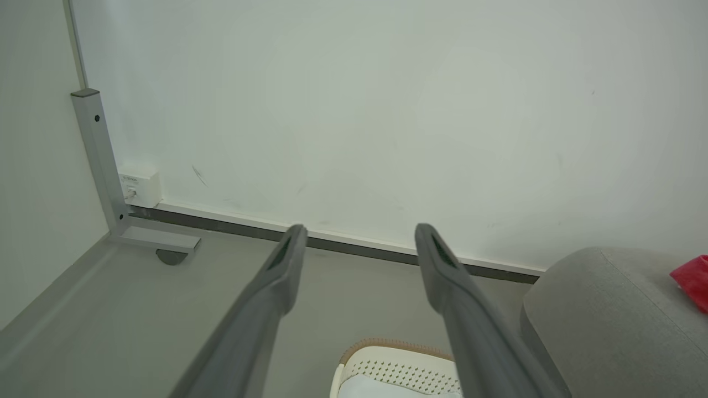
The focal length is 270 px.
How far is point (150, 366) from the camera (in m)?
0.471
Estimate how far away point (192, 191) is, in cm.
72.1
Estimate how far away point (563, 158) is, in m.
0.680
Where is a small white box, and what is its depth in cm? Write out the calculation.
Position in the image: (139, 187)
Endpoints: (138, 166), (142, 207)
Apparent span = √((142 − 138)² + (207 − 166)²) = 41 px
Real span ≈ 10.5 cm
Distance from the camera = focal length × real span / apparent span = 270 × 10.5 / 41 = 69.1 cm
